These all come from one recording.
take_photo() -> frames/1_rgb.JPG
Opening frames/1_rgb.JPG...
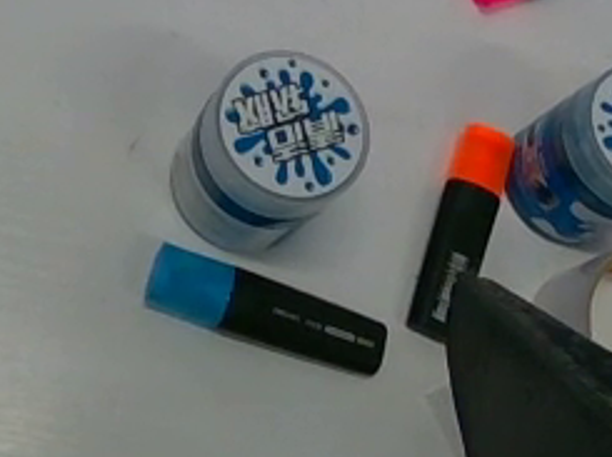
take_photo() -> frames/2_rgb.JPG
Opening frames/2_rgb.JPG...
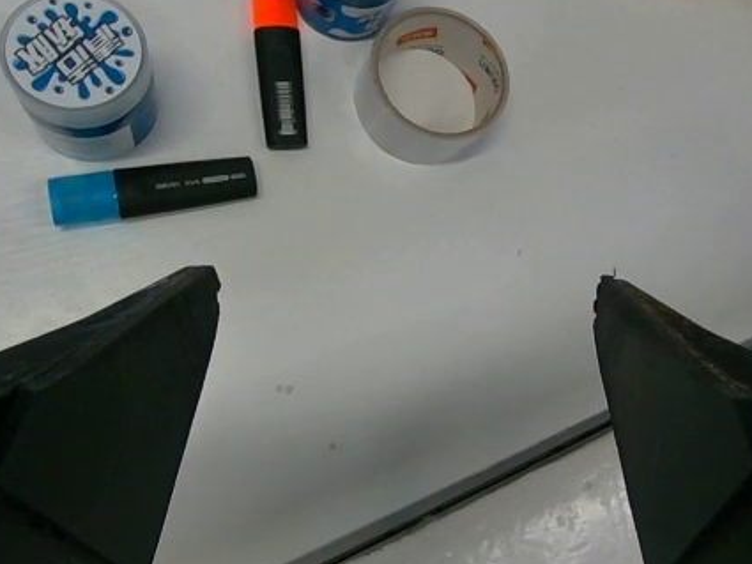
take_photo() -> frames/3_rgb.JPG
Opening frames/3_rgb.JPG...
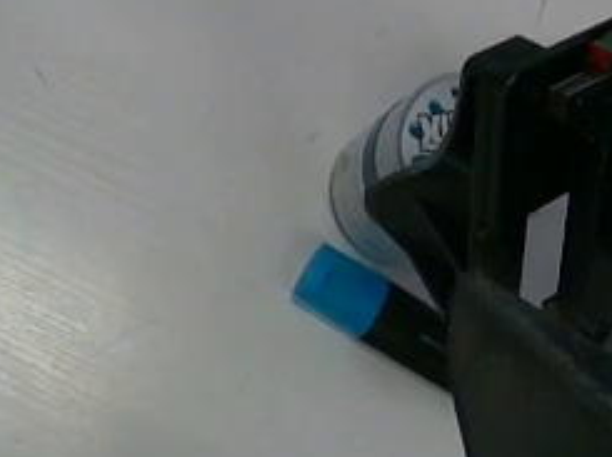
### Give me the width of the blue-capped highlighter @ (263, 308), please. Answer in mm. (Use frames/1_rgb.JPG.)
27 mm.

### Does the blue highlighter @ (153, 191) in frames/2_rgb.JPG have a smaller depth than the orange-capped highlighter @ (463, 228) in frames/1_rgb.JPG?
Yes.

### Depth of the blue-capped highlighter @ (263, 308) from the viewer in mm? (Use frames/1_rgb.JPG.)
404 mm.

